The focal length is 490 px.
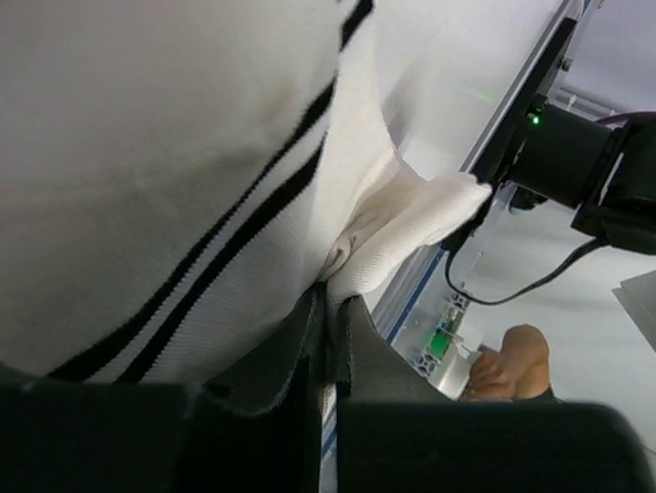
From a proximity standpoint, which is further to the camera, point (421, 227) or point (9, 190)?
point (421, 227)

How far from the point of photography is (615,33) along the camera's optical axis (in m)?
0.56

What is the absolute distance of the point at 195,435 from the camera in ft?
0.12

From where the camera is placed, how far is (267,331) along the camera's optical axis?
0.12 meters

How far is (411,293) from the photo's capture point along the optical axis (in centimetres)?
34.7

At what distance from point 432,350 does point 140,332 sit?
0.81 m

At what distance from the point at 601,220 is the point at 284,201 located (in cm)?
29.6

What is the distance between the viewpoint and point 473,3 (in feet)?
0.52

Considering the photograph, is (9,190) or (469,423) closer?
(469,423)

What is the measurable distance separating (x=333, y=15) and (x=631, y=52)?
62.8cm

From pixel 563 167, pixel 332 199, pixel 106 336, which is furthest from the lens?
pixel 563 167

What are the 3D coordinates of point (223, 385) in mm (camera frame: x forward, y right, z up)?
(78, -16, -22)

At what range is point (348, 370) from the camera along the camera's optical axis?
0.282ft

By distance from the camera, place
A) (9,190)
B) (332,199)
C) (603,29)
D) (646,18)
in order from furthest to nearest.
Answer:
1. (603,29)
2. (646,18)
3. (332,199)
4. (9,190)

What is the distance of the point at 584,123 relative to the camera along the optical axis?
336 mm

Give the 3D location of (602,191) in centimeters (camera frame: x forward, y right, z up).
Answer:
(32.8, 19.0, 3.8)

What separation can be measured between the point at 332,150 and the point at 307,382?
5.1cm

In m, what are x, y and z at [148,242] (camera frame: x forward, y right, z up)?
(0.072, -0.026, 0.001)

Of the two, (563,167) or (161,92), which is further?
(563,167)

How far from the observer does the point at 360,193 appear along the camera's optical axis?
138mm

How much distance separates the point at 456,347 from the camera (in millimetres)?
888

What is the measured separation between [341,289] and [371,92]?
5.3 centimetres
